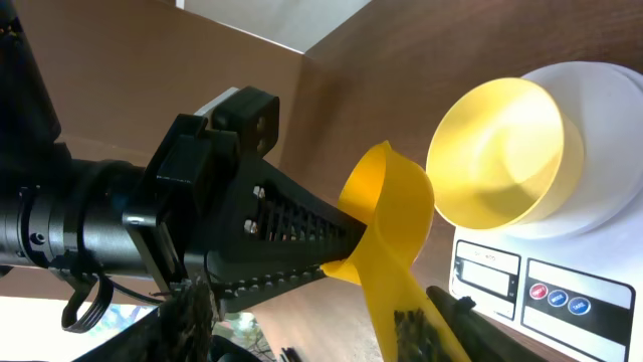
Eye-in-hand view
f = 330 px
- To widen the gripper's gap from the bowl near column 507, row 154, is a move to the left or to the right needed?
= left
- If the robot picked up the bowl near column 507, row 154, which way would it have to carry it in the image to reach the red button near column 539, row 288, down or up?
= down
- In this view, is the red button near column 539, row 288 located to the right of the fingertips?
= yes
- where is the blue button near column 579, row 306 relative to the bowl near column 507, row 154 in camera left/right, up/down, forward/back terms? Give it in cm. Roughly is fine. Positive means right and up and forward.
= +2, -11, -5
